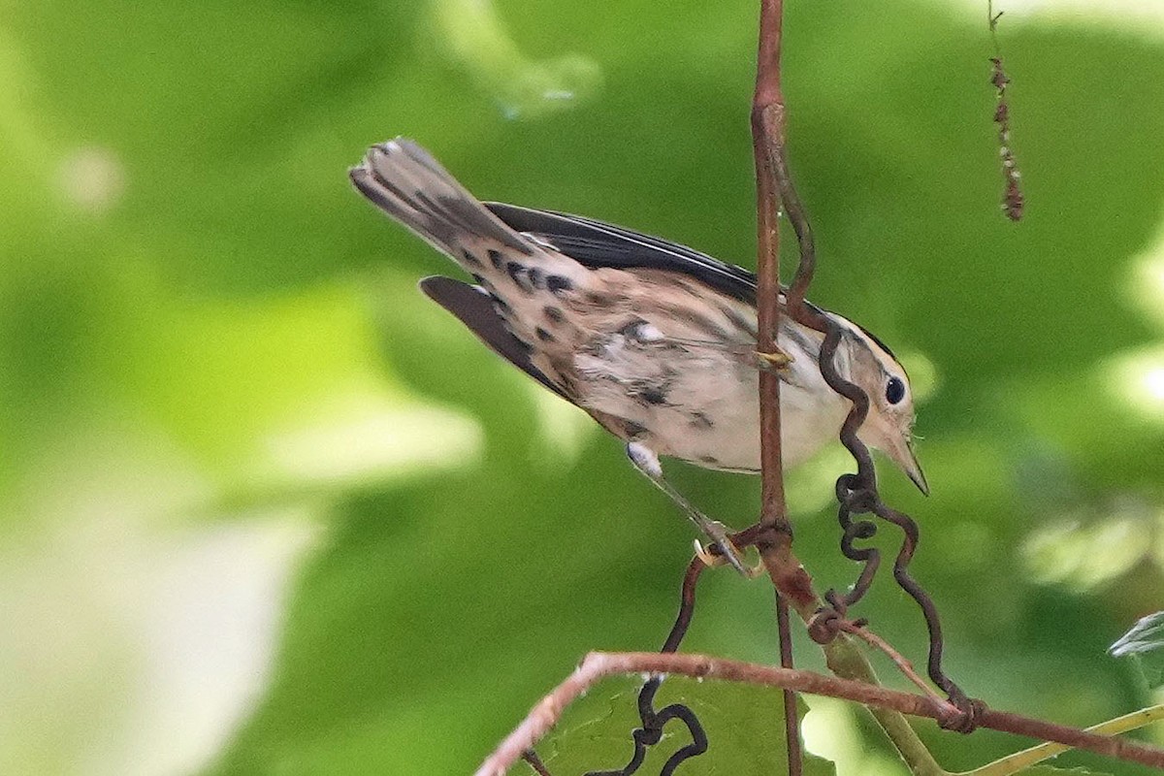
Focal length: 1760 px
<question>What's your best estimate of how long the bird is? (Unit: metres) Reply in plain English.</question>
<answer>Roughly 0.115 meters at its longest.</answer>
